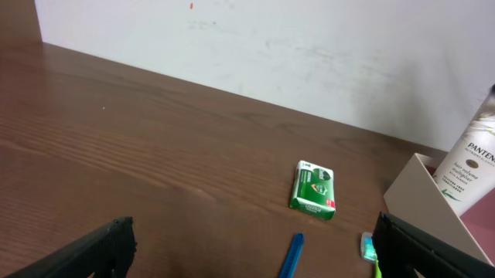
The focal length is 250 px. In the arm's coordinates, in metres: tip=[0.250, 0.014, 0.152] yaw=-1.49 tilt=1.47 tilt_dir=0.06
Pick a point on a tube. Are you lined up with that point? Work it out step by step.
Tube: at (468, 167)
Going straight down, the gripper lands: below the picture
Error right in the picture ~ 0.275 m
Error up in the picture ~ 0.169 m
Picture right, in the arm's axes = (cos(yaw), sin(yaw)) = (cos(-1.49), sin(-1.49)) = (0.081, -0.997)
Picture up, in the arm's axes = (-sin(yaw), cos(yaw)) = (0.997, 0.081)
Move = error right * picture right + error up * picture up = 0.275 * (0.081, -0.997) + 0.169 * (0.997, 0.081) = (0.191, -0.260) m
Target = tip + move = (0.250, 0.014) + (0.191, -0.260) = (0.441, -0.246) m
Length of the move = sqrt(0.191**2 + (-0.260)**2) = 0.323 m
Lined up (within 0.02 m)? 0.323 >= 0.02, so no
